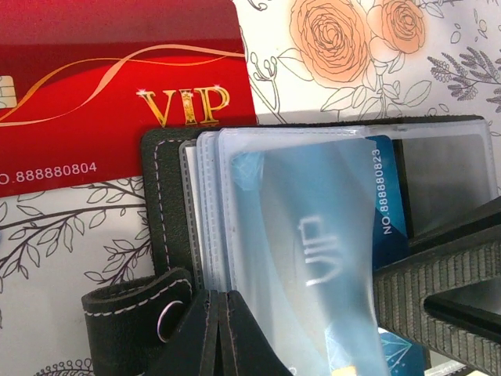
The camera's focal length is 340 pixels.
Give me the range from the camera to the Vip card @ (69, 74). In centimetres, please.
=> approximately 9.2 cm
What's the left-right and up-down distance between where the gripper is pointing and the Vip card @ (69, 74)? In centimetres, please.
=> left: 4.1 cm / up: 6.0 cm
